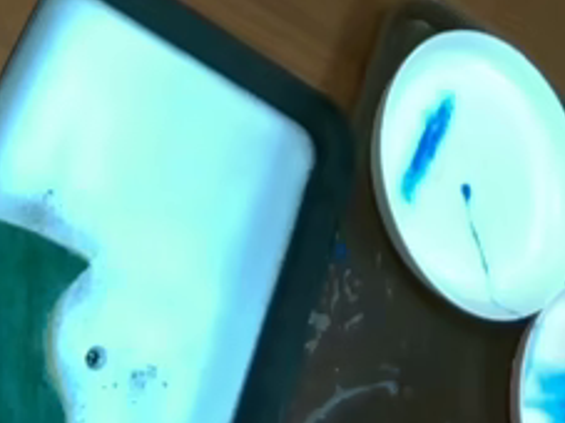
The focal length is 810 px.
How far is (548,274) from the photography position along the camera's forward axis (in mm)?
554

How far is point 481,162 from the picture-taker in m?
0.546

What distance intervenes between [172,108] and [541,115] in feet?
0.924

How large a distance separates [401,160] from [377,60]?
0.064 m

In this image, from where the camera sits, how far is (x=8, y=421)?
0.349m

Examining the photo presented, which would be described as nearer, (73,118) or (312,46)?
(73,118)

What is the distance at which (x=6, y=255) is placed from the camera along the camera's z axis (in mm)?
358

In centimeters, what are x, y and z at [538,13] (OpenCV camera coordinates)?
(19.0, -14.8, 61.0)

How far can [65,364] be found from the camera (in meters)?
0.368

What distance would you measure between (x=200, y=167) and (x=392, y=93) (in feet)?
0.456

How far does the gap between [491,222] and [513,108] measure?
3.31 inches

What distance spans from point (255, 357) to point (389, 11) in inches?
9.33

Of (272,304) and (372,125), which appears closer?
(272,304)

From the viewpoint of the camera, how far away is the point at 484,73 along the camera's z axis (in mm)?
550

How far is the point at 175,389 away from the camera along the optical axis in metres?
0.396

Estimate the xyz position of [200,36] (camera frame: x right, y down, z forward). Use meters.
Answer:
(-0.045, -0.096, 0.432)

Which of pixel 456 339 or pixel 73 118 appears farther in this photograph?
pixel 456 339

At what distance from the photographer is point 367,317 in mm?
478

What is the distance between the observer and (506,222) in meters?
0.552

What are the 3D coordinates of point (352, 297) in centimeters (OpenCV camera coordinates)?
(3.8, 4.8, 47.3)

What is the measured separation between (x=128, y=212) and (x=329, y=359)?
0.144 meters
